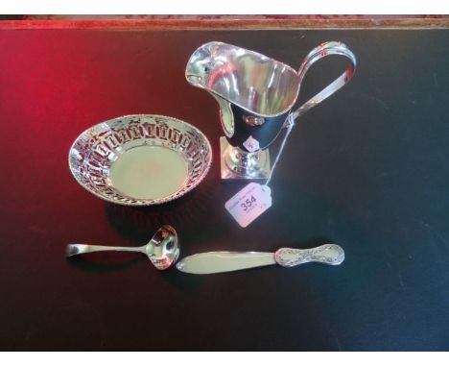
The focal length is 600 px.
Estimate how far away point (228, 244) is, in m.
0.614
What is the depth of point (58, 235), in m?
0.617
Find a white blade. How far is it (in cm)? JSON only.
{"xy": [224, 261], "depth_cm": 59.9}
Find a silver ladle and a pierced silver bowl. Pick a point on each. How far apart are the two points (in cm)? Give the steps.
Silver ladle: at (153, 249), depth ≈ 60.3 cm
Pierced silver bowl: at (140, 159), depth ≈ 66.0 cm
Offset across the image ≈ 9.5 cm
Depth offset = 66.0 - 60.3 = 5.7 cm
Distance = sqrt(offset across the image^2 + depth offset^2) = sqrt(9.5^2 + 5.7^2) = 11.1 cm
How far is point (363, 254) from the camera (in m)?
0.614
